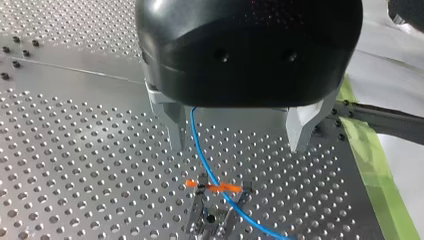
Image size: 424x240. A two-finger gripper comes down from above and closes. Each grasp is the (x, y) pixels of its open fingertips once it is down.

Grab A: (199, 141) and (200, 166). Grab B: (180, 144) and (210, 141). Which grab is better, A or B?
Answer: B

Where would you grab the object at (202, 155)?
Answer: [[188, 150], [208, 148]]

